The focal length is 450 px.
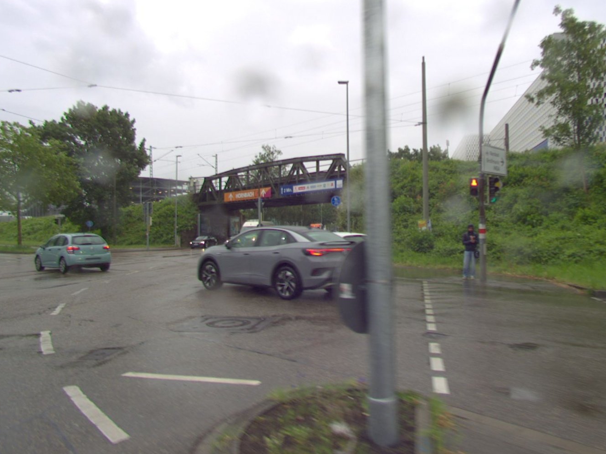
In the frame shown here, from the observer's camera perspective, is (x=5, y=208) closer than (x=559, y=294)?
No

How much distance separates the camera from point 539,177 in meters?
24.3

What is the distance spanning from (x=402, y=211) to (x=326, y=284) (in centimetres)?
1807

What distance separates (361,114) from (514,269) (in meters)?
14.8

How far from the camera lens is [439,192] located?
2600 centimetres

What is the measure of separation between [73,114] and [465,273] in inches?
2307

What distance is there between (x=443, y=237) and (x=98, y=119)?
4836cm

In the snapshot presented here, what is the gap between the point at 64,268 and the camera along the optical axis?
17526 mm

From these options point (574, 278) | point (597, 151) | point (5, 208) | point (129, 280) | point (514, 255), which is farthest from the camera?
point (5, 208)

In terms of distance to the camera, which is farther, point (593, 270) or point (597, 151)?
point (597, 151)

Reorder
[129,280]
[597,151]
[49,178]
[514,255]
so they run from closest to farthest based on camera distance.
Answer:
[129,280] → [514,255] → [597,151] → [49,178]

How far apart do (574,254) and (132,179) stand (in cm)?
5161

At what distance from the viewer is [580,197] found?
21.0 metres

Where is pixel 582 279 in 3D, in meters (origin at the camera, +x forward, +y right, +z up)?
(11.81, 7.56, -1.39)

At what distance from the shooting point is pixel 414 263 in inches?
731

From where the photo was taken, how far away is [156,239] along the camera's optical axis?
5331 cm

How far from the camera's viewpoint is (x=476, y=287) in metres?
14.2

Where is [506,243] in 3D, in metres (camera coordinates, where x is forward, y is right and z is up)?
(17.50, 8.08, -0.63)

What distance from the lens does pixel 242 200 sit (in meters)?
52.2

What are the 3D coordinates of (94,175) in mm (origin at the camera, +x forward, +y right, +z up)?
(55268, -24299, 5851)

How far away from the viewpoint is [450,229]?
22242 mm

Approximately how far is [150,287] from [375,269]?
20.8 ft
